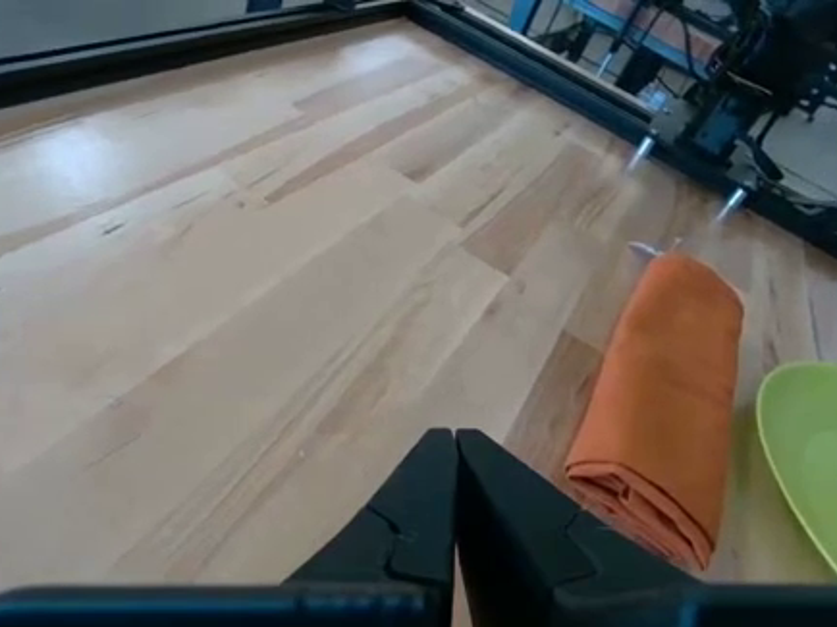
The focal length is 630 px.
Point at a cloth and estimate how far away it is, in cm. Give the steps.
Pixel: (666, 408)
Opposite edges: (594, 378), (730, 427)
Apparent size = √((730 - 594)² + (427 - 378)²) = 145 px
Physical size ≈ 7.7 cm
Depth = focal length × physical size / apparent size = 630 × 7.7 / 145 = 33.5 cm
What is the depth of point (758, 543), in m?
0.305
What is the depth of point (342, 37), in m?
0.600
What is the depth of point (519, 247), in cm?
43.0
